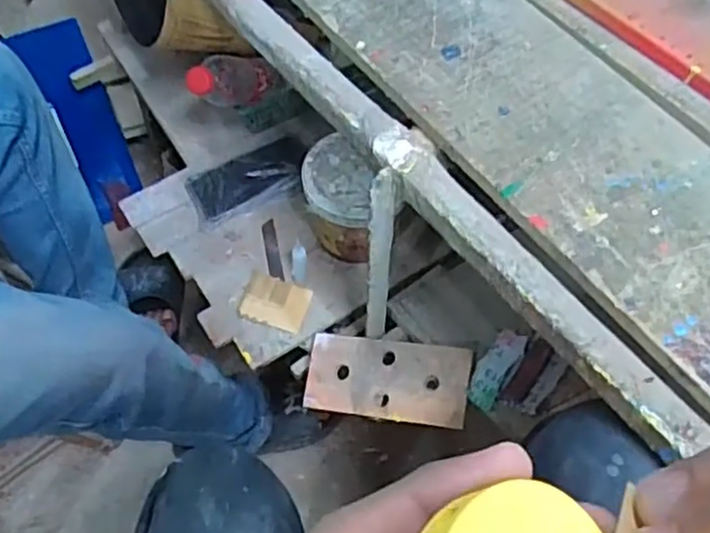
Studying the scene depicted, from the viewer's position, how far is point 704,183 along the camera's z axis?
22.41 inches

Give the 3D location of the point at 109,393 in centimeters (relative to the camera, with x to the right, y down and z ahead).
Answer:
(-22.0, 11.4, 63.5)

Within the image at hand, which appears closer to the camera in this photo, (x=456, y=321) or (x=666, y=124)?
(x=666, y=124)

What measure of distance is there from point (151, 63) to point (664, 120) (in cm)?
79.0

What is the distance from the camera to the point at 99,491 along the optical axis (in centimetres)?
106.6

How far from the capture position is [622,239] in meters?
0.540

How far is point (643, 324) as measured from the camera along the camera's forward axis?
1.645ft

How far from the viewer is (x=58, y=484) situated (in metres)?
1.073

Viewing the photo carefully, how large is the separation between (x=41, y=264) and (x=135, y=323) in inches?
12.51

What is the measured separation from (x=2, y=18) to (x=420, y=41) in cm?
128.9

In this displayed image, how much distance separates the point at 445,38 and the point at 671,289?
0.308 meters

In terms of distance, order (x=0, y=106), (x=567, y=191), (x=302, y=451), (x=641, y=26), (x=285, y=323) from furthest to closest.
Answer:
1. (x=302, y=451)
2. (x=285, y=323)
3. (x=0, y=106)
4. (x=641, y=26)
5. (x=567, y=191)

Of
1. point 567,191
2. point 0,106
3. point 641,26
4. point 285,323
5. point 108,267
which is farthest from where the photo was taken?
point 108,267

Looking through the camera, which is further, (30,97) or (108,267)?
(108,267)

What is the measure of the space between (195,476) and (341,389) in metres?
0.294

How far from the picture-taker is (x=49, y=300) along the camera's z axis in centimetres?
63.0

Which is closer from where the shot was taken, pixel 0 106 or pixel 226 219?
pixel 0 106

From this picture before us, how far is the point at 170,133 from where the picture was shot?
1.031 m

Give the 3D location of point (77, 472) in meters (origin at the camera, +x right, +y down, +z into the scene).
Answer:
(-0.422, 0.312, 1.073)

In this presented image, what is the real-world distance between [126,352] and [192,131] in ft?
1.599

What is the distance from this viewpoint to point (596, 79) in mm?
630

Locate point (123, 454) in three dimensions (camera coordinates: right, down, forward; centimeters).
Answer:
(-35.4, 28.8, 108.0)

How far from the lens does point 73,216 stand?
902 millimetres
